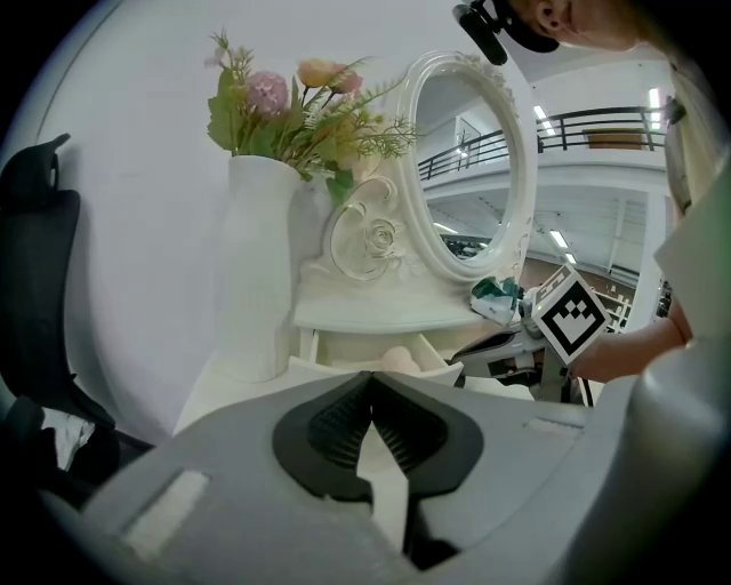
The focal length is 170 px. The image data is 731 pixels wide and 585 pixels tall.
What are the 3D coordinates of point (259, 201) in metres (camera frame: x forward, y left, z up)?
(0.135, 0.100, 0.082)

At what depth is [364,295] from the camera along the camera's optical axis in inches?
11.43

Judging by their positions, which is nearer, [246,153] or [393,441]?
[393,441]

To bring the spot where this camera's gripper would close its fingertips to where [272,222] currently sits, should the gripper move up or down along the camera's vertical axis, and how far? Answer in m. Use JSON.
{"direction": "up", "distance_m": 0.119}

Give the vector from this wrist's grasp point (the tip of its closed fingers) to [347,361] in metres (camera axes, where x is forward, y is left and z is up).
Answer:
(0.119, 0.035, -0.047)

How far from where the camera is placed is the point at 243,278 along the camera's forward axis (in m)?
0.14

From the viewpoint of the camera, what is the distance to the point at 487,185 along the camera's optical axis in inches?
94.57

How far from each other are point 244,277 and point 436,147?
5159mm

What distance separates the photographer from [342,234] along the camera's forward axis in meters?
0.27

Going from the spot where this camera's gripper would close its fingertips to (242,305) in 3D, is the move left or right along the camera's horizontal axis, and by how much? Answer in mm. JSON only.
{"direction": "left", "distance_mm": 131}

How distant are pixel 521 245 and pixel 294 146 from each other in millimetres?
697

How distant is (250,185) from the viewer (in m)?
0.12

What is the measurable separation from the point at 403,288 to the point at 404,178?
20.9 centimetres

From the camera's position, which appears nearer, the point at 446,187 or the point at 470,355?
the point at 470,355

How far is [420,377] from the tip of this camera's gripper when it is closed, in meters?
0.05

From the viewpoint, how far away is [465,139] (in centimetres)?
286.3

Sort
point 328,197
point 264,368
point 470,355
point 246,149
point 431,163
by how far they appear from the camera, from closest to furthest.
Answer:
point 246,149 → point 264,368 → point 470,355 → point 328,197 → point 431,163

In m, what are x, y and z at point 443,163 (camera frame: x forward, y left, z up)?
(3.503, -1.881, 3.095)

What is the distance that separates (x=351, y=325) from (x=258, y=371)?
123mm

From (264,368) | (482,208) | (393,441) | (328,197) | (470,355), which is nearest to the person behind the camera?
(393,441)

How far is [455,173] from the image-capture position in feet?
9.78

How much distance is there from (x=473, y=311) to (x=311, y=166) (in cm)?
37.4

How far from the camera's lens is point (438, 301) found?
0.35m

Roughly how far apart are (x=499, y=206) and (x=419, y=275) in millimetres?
3963

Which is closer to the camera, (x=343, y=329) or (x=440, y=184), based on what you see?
(x=343, y=329)

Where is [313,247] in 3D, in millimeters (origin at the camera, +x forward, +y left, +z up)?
(292, 95, 74)

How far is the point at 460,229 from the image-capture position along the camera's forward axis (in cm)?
384.2
